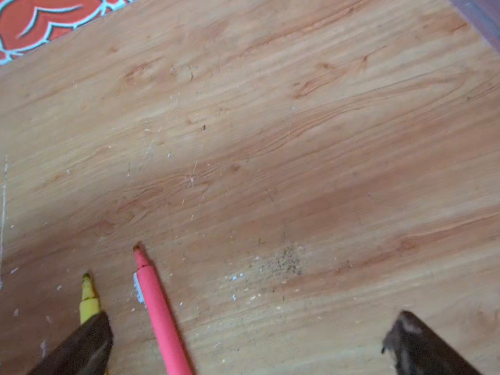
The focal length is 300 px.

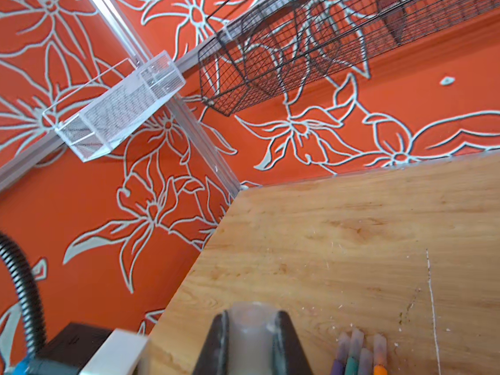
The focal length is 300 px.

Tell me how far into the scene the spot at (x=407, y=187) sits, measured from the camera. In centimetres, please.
56.3 centimetres

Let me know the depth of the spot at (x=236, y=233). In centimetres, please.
78.0 centimetres

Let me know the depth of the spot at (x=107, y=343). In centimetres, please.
15.3 centimetres

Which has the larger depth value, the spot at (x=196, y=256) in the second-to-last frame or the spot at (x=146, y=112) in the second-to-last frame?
the spot at (x=146, y=112) in the second-to-last frame

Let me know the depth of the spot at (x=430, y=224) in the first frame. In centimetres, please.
22.9 centimetres

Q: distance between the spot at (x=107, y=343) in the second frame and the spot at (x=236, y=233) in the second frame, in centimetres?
62.9 centimetres

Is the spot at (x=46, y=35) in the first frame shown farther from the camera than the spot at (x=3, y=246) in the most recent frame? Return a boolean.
true

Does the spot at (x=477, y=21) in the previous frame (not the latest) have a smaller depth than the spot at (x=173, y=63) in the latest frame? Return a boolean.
true

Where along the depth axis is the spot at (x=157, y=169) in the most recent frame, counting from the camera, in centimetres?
79.4 centimetres

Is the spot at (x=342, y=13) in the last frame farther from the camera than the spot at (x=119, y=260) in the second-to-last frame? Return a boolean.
true

